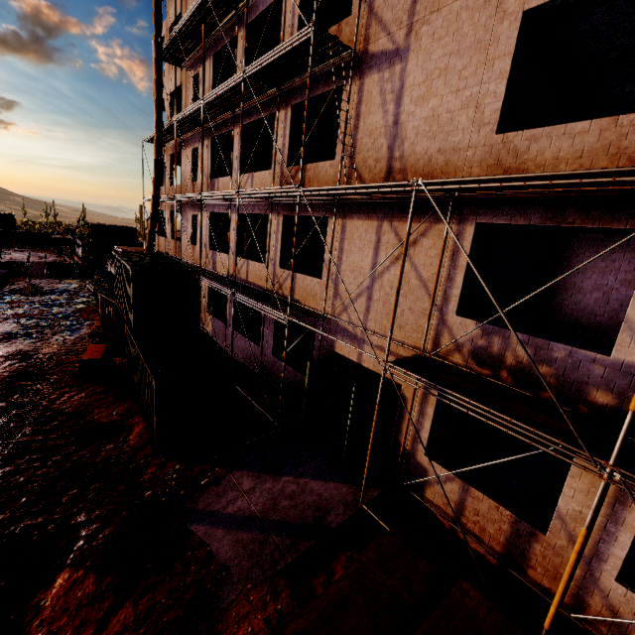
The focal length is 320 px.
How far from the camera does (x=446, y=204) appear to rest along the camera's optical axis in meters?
7.72

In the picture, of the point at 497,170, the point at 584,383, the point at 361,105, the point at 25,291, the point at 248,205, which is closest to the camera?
the point at 584,383

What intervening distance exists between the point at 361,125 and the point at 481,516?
1106cm

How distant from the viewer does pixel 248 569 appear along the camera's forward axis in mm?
6754

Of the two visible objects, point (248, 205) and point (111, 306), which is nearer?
point (248, 205)

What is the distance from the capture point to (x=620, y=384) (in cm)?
557

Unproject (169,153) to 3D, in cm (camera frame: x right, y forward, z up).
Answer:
(-1117, 2391, 1236)

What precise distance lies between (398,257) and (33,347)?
18.3 metres

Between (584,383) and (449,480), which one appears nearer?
(584,383)

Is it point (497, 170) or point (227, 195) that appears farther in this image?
point (227, 195)

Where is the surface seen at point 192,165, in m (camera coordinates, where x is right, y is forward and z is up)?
(-7.80, 19.89, 9.54)

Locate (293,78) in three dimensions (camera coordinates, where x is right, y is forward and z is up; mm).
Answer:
(-866, 11312, 8502)

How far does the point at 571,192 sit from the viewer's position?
5703mm

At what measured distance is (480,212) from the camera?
714 cm

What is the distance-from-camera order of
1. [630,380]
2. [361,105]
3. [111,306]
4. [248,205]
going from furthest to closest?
[111,306], [248,205], [361,105], [630,380]

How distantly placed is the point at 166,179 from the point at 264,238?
10.2 meters

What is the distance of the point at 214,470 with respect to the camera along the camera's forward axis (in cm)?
927

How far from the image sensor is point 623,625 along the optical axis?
19.0ft

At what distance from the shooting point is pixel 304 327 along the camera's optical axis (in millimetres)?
15961

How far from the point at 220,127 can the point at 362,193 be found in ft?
39.9

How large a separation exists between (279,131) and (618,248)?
524 inches

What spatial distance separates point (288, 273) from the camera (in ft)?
43.0

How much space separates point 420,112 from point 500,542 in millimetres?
10565
